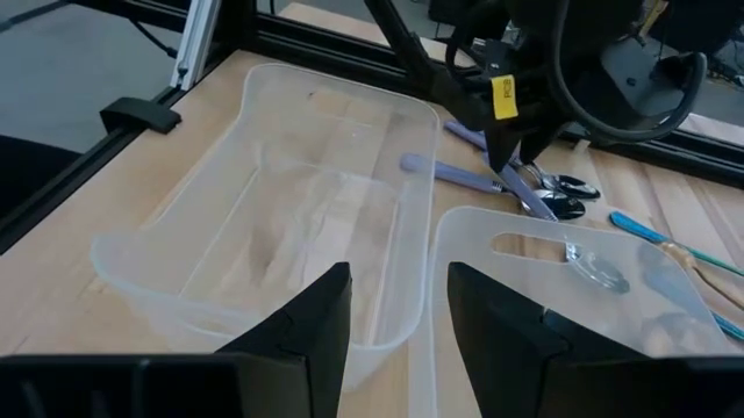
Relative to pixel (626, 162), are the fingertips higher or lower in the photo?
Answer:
lower
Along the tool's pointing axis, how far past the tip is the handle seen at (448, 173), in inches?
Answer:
10.0 inches
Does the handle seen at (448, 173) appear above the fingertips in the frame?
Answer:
yes
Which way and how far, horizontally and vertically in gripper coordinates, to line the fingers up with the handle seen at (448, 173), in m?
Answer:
0.063 metres to the right; 0.037 metres down
